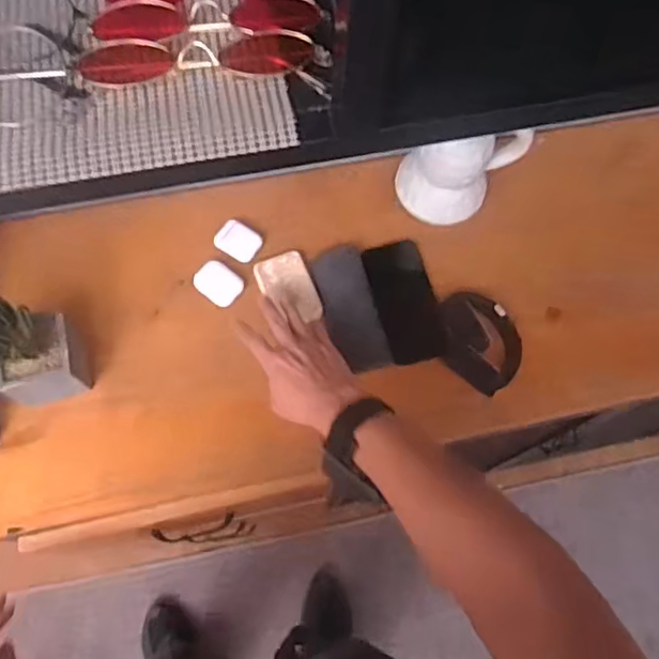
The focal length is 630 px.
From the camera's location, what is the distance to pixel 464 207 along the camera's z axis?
0.814m

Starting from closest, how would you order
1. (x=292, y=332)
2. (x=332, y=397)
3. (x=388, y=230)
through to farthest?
(x=332, y=397) < (x=292, y=332) < (x=388, y=230)

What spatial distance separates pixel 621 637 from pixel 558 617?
3.7cm

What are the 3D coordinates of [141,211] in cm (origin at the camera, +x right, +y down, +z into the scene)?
(-25.6, -16.1, 85.2)

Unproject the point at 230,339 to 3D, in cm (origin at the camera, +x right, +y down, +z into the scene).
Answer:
(-12.3, 1.3, 77.6)

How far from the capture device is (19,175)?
1.010ft

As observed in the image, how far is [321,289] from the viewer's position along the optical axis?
2.605ft

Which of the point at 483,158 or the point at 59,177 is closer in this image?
the point at 59,177

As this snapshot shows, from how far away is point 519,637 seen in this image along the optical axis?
1.302ft

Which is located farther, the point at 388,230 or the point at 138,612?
the point at 138,612

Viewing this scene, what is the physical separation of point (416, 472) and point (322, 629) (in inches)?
45.68

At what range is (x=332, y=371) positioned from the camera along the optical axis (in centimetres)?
62.0

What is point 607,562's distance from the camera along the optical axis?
5.423 feet

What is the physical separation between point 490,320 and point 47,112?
0.591m

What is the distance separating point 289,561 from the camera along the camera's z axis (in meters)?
1.526

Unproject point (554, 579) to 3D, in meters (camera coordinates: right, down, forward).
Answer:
(0.143, 0.159, 0.399)

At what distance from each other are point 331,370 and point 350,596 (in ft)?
3.462

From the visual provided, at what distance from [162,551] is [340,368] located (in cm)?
111.8

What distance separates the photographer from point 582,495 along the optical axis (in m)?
1.648

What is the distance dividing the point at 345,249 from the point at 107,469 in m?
0.398

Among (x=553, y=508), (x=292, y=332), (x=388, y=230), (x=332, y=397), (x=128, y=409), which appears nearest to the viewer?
(x=332, y=397)

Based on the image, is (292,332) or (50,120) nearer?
(50,120)

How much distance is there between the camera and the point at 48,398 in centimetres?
70.4
